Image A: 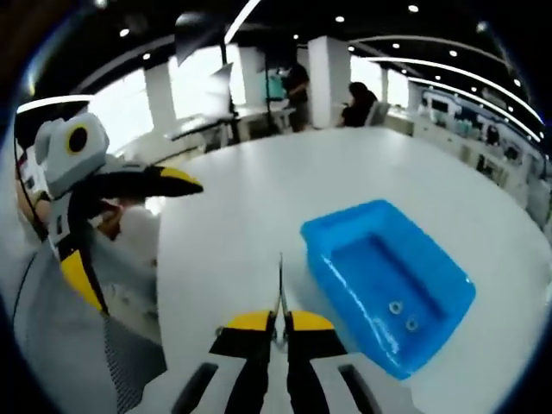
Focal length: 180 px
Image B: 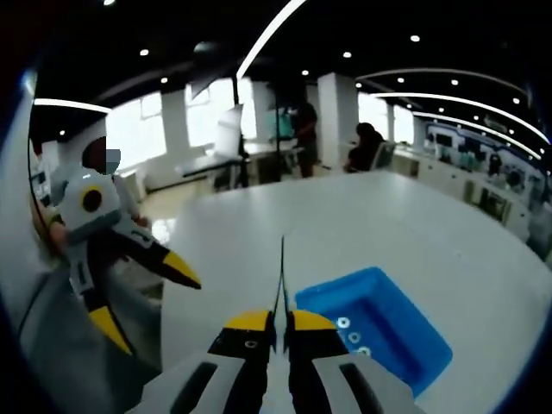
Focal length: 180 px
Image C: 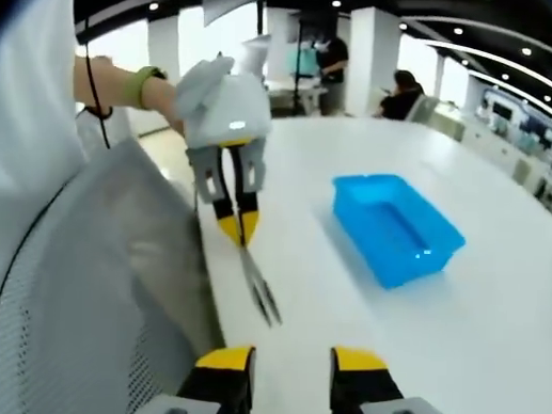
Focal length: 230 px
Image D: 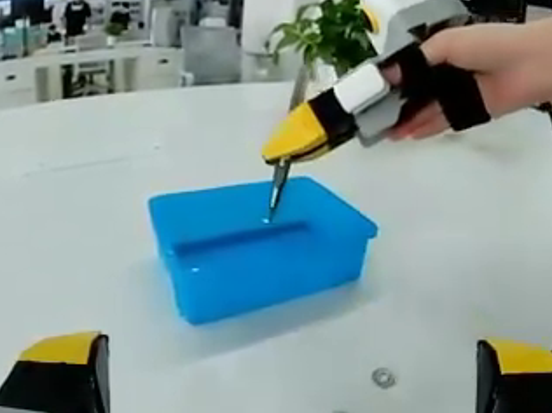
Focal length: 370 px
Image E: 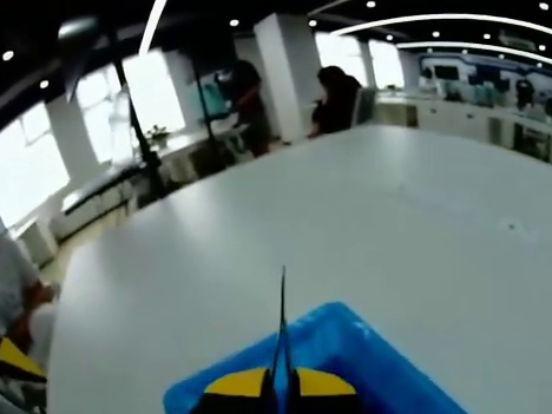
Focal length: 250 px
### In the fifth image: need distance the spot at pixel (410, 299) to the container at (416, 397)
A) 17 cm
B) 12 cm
B

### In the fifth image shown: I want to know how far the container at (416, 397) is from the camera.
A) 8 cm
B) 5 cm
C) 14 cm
A

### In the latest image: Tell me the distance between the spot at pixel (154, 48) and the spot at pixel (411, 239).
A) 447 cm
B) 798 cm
A

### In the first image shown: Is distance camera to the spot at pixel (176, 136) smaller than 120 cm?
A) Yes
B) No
A

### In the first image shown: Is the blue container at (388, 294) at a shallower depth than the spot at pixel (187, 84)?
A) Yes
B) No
A

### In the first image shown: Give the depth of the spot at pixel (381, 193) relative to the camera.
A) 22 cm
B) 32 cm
B

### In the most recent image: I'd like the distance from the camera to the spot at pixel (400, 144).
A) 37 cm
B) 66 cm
B

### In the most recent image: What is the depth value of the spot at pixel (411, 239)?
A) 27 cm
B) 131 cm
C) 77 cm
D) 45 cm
A

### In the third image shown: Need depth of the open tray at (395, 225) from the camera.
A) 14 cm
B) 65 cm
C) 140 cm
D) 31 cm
D

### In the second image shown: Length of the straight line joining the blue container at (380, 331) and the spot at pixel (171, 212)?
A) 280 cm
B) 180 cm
A

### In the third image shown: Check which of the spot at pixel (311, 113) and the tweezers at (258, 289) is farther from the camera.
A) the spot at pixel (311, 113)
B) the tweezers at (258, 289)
A

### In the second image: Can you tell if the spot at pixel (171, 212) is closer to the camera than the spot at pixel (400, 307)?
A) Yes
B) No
B

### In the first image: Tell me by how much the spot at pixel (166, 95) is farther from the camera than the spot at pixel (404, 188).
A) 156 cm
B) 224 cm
B

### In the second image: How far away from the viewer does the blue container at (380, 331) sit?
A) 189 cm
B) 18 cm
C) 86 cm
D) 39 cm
B

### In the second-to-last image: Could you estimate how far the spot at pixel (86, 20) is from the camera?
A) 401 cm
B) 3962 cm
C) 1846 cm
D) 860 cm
A

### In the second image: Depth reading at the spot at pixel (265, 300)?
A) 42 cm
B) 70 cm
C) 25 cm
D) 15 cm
C

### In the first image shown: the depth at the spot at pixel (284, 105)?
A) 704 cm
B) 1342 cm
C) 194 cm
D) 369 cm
C

